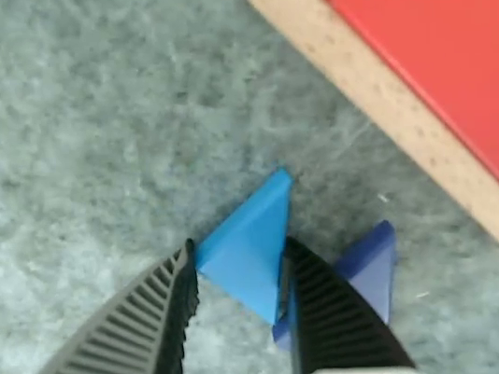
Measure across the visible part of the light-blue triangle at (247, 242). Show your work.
Real size ≈ 2.1 cm
Endpoints: (207, 238), (283, 247)
Size in the image = √((283 - 207)² + (247 - 238)²) = 77 px
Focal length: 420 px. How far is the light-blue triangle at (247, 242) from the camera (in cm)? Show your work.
Depth = focal length × real size / size in the image = 420 × 2.1 / 77 = 11.5 cm
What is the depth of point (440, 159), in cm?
9.8
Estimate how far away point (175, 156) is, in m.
0.10
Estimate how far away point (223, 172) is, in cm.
10.8
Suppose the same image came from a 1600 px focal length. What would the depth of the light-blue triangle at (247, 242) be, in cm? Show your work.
Depth = focal length × real size / size in the image = 1600 × 2.1 / 77 = 43.6 cm
